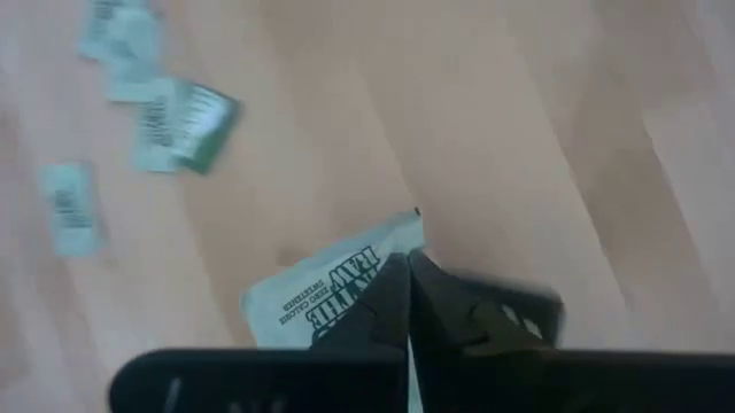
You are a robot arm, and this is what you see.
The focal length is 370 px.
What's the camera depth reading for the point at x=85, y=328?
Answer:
approximately 25.2 cm
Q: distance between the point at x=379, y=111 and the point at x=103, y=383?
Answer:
approximately 25.7 cm
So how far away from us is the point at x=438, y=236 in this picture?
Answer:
approximately 23.1 cm
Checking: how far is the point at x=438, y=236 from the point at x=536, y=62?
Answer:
approximately 12.0 cm
